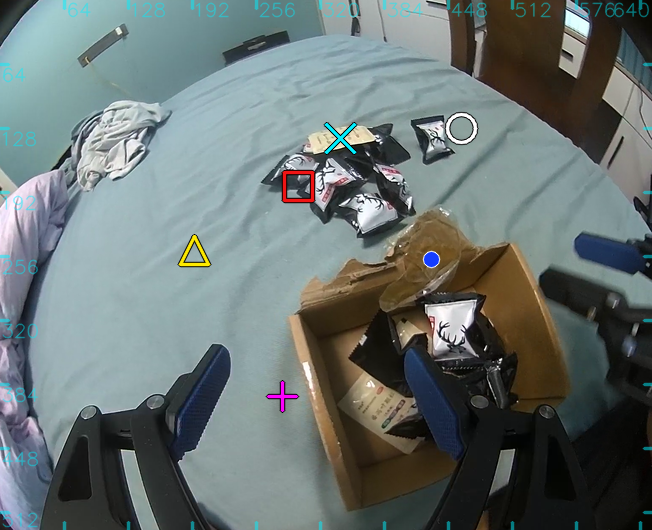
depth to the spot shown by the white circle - 324 millimetres
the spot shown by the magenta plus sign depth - 195 millimetres
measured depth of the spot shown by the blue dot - 153 millimetres
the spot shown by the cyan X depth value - 281 millimetres
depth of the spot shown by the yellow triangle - 277 millimetres
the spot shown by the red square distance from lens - 291 millimetres
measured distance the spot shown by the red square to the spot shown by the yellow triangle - 142 millimetres
